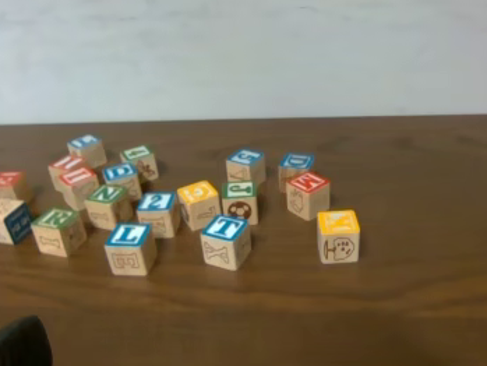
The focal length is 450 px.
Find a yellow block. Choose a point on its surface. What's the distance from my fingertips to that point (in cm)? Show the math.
Where the fingertips would meet: at (266, 352), depth ≈ 9.5 cm
Yellow block: at (338, 222), depth ≈ 36.1 cm
Forward = object depth − fingertip depth = 36.1 − 9.5 = 26.6 cm
Right of the fingertips ≈ 5.6 cm
Down from the fingertips ≈ -0.6 cm
Straight-line distance = √(forward² + right² + down²) = √(26.6² + 5.6² + (-0.6)²) = 27.2 cm
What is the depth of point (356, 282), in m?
0.345
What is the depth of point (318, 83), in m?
0.597
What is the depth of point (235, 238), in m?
0.351
